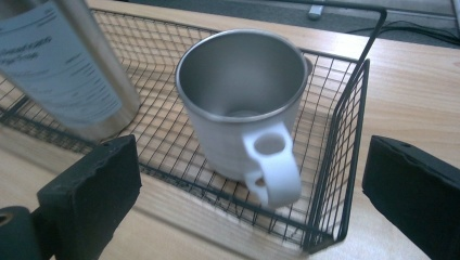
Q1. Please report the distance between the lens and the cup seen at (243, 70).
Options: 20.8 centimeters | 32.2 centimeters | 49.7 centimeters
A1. 20.8 centimeters

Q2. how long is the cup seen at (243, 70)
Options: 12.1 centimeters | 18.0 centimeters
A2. 12.1 centimeters

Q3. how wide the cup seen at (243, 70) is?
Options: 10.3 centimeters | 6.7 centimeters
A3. 6.7 centimeters

